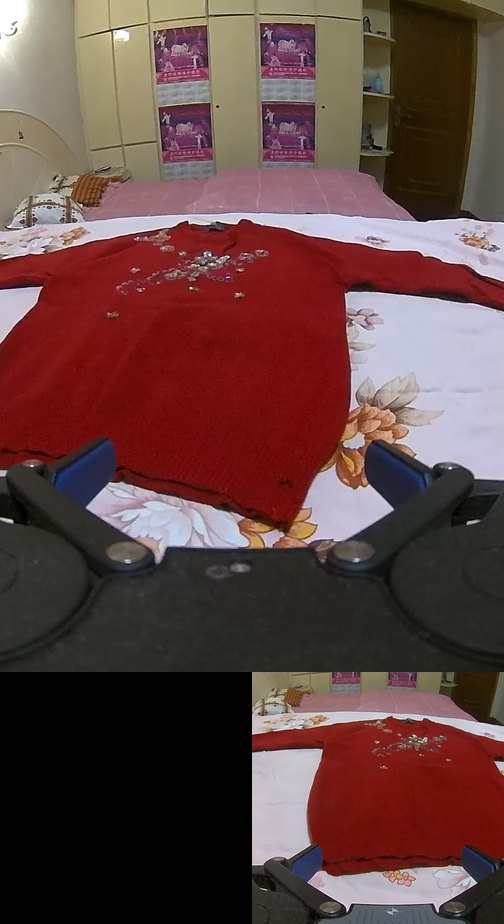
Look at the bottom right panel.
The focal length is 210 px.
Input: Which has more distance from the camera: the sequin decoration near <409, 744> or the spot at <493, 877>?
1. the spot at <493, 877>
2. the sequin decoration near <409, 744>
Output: 2
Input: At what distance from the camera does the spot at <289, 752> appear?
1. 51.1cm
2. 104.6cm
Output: 1
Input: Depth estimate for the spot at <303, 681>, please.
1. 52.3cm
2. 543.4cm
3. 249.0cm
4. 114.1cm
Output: 3
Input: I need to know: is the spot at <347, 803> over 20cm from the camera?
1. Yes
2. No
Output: 1
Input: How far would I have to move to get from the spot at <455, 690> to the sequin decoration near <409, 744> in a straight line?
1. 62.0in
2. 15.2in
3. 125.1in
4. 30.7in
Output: 3
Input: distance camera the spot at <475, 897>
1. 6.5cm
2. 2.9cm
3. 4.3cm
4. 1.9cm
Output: 1
